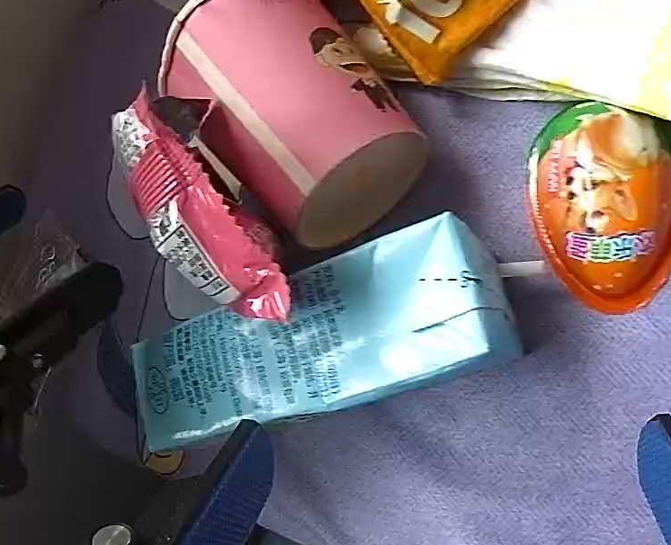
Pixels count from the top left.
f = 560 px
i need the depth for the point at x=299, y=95 About 160 mm from the camera.
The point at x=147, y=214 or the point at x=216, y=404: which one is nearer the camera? The point at x=147, y=214 is closer to the camera.
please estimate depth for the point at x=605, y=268 Depth: 146 mm.
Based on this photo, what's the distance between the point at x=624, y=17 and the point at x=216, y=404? ~170 mm
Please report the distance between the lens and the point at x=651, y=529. Its depth is about 136 mm.
